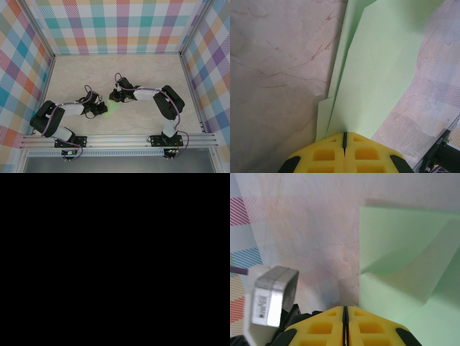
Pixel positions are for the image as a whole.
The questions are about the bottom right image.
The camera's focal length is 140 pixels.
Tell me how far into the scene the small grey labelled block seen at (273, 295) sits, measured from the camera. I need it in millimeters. About 108 mm.
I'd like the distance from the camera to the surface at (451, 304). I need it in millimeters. About 86 mm.
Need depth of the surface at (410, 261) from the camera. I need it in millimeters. About 96 mm.
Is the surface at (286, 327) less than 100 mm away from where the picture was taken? No.
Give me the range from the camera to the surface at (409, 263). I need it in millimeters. About 97 mm.
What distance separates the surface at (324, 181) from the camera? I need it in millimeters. About 135 mm.
